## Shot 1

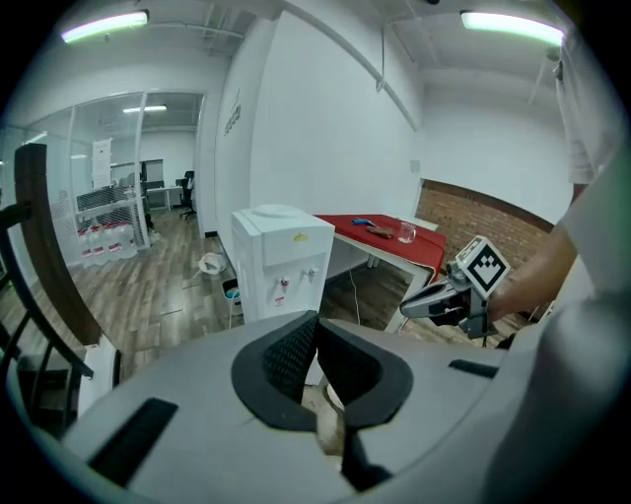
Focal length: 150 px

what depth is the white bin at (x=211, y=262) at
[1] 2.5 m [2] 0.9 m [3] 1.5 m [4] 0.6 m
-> [3]
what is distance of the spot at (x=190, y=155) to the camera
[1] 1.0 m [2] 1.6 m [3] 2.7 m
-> [3]
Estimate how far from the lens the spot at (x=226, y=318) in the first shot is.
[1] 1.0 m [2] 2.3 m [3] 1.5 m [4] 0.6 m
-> [1]
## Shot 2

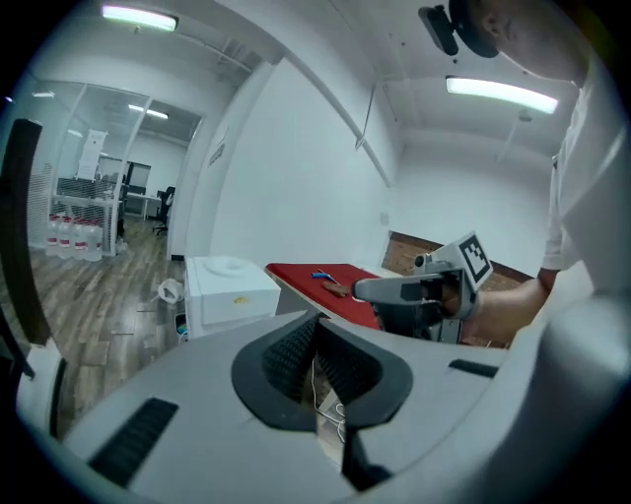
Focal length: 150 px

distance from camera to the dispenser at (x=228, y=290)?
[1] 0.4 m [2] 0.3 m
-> [1]
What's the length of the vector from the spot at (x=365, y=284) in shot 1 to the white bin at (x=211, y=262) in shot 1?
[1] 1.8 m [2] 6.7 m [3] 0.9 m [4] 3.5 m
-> [1]
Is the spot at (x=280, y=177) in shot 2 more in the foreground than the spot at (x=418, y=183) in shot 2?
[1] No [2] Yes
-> [2]
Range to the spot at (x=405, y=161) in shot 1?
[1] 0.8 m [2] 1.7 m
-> [2]
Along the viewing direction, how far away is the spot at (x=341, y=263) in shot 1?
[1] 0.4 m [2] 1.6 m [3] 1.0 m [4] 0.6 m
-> [2]
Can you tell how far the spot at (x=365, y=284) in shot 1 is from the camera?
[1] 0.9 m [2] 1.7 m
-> [2]
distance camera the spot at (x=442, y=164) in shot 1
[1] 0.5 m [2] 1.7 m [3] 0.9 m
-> [2]
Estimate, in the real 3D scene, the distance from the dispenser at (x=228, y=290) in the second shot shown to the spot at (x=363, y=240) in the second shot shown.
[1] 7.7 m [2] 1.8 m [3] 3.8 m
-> [2]
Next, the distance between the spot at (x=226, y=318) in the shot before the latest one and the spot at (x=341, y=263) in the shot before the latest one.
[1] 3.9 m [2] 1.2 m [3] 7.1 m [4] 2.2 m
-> [2]
